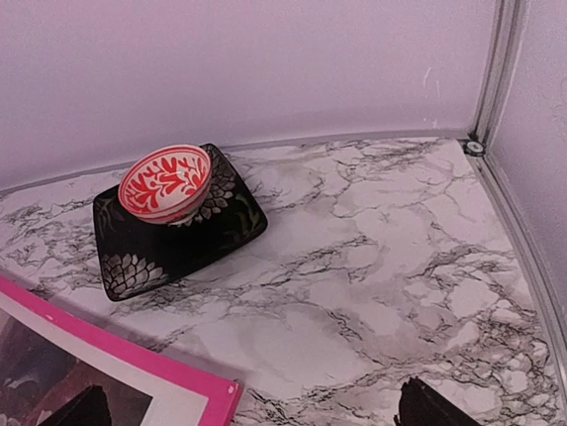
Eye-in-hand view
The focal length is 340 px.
Prompt: Assuming grippers parked at each side edge of the image and the closer one picks things up, will the right gripper pick up the red-and-white patterned bowl at (164, 188)?
Response: No

Prompt: If the robot grabbed at the view's centre and missed the dark patterned plate at (144, 257), which way should the next attempt move, left or right?
Response: Left

